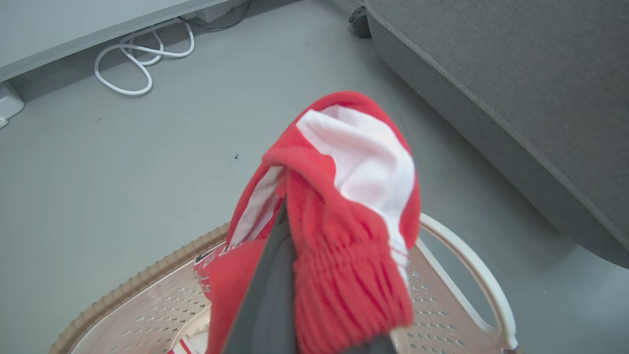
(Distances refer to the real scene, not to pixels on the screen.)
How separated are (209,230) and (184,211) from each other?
0.049 m

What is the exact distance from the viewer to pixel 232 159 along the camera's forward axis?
38.7 centimetres

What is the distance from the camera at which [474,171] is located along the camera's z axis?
1.316 feet

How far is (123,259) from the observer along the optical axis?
310 mm

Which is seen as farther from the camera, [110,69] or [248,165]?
[110,69]

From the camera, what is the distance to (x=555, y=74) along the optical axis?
0.221 metres

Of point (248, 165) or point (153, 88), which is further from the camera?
point (153, 88)

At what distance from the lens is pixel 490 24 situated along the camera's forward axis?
0.820ft

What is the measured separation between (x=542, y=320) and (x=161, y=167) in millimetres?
584

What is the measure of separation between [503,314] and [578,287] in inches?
12.50

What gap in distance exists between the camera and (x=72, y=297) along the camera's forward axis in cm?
28.6

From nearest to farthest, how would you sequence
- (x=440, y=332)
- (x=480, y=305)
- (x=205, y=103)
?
(x=440, y=332) → (x=480, y=305) → (x=205, y=103)

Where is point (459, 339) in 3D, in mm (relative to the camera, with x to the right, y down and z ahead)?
(118, 138, 189)

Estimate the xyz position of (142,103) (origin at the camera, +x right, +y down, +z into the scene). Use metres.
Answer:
(-0.309, -0.119, 0.423)

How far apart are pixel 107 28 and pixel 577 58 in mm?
638

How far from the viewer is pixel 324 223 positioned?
0.216 feet

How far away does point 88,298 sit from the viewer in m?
0.287

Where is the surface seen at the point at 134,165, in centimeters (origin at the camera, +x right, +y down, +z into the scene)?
(-28.2, -0.6, 37.0)

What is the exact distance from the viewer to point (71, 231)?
32.0cm

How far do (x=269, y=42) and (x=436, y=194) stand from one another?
0.451m

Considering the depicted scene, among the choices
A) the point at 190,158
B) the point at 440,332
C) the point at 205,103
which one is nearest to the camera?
the point at 440,332

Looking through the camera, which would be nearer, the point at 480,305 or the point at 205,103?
the point at 480,305

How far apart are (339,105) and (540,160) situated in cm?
29.9
